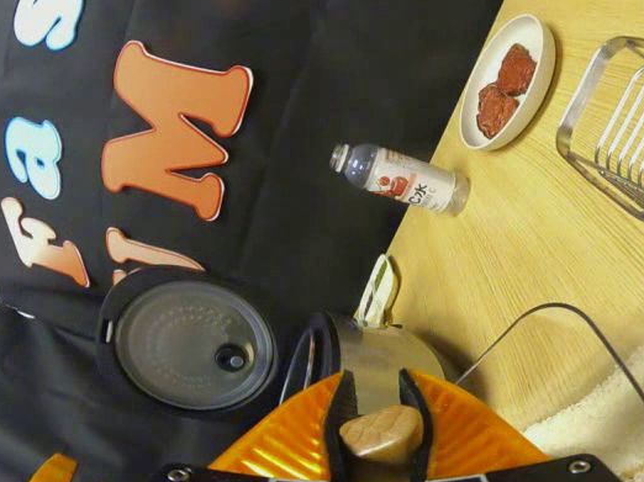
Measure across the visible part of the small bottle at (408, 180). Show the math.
True size ≈ 19.5 cm
Opposite edges: (331, 155), (465, 199)
Apparent size = √((465 − 331)² + (199 − 155)²) = 141 px
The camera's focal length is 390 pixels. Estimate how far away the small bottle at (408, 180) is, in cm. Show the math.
Depth = focal length × true size ÷ apparent size = 390 × 19.5 ÷ 141 = 53.9 cm
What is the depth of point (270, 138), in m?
0.74
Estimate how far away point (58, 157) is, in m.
0.72
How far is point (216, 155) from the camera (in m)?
0.75
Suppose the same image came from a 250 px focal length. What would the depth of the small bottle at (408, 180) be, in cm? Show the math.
Depth = focal length × true size ÷ apparent size = 250 × 19.5 ÷ 141 = 34.6 cm
